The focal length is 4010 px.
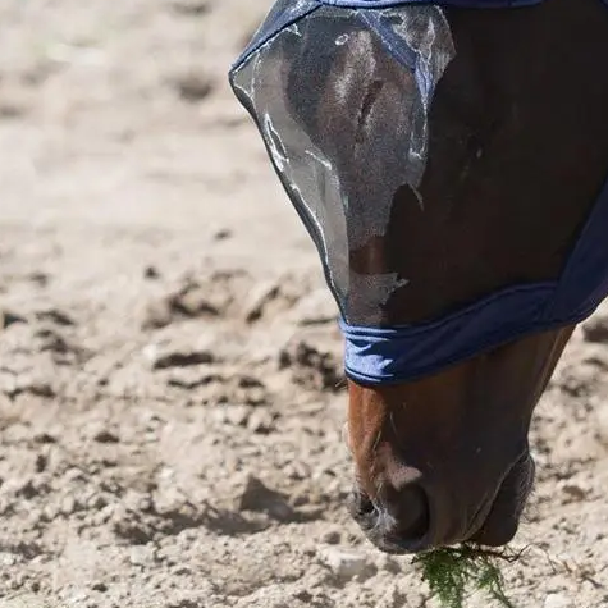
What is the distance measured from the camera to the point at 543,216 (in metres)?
4.22

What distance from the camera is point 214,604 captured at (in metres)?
5.04

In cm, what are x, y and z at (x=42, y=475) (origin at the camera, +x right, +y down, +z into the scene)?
(-38, 25, 586)

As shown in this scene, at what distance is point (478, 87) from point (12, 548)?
1618 mm

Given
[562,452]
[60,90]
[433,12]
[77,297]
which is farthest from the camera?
[60,90]

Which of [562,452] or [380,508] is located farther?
[562,452]

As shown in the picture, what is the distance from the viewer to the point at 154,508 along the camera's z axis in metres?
5.72

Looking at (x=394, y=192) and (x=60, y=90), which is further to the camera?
(x=60, y=90)

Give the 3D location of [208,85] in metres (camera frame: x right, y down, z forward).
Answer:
(-0.26, -0.58, 10.66)

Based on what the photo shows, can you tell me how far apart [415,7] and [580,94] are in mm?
332

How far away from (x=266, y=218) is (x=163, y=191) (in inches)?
17.3

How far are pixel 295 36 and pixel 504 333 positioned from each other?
0.43m

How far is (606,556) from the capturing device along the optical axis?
5454mm

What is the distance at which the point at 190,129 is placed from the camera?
1010cm

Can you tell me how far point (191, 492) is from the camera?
585cm

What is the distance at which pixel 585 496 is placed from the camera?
599cm

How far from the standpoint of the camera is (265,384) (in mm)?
6759

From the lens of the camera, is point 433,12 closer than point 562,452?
Yes

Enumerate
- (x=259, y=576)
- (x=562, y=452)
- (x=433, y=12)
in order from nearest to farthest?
(x=433, y=12)
(x=259, y=576)
(x=562, y=452)

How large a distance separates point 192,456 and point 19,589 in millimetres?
947

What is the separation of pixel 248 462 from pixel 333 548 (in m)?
0.56

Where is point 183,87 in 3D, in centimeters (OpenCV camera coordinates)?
(-32, -57, 1064)

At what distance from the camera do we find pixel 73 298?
298 inches
